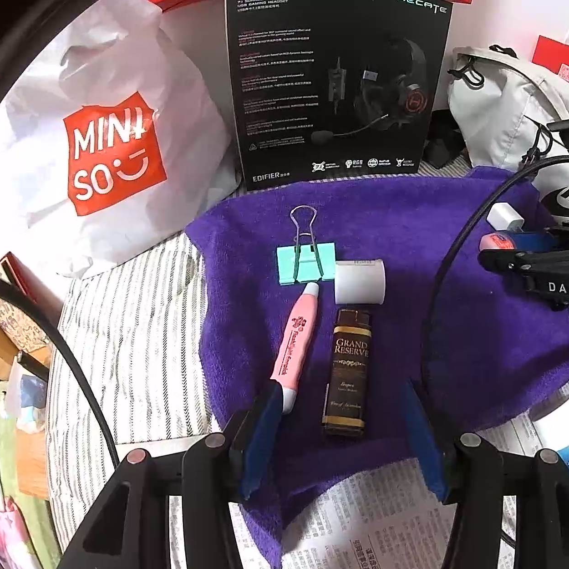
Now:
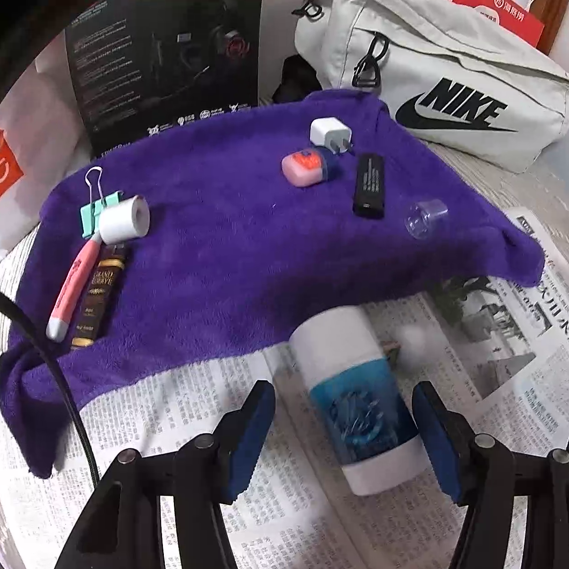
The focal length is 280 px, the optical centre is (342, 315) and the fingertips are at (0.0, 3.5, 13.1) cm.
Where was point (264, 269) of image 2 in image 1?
[509, 357]
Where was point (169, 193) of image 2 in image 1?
[380, 254]
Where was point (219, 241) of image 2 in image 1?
[460, 323]
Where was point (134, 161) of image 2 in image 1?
[326, 205]
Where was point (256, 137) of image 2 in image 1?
[444, 208]
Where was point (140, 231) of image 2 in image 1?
[382, 299]
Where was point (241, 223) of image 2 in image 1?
[469, 306]
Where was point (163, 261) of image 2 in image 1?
[410, 335]
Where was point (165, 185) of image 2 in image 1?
[369, 241]
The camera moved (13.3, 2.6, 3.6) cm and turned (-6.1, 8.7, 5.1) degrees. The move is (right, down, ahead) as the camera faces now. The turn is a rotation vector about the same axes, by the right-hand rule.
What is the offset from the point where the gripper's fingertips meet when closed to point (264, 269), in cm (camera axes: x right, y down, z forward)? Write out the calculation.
Same point in image 1: (509, 357)
Lens distortion: too large to triangulate
Estimated depth ≈ 15.6 cm
Right of the camera ≈ -4.5 cm
Down from the camera ≈ -2.6 cm
Offset = (right, down, depth) - fingertips = (-4.5, -2.6, 15.6) - (0.0, 3.5, 13.1) = (-4.5, -6.1, 2.5) cm
Between the fingers? no
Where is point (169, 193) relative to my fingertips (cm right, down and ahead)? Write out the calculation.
Same point in image 1: (380, 254)
Lens distortion: too large to triangulate
Estimated depth ≈ 17.9 cm
Right of the camera ≈ -14.0 cm
Down from the camera ≈ -9.8 cm
Offset = (right, down, depth) - fingertips = (-14.0, -9.8, 17.9) - (0.0, 3.5, 13.1) = (-14.0, -13.3, 4.8) cm
Between the fingers? no
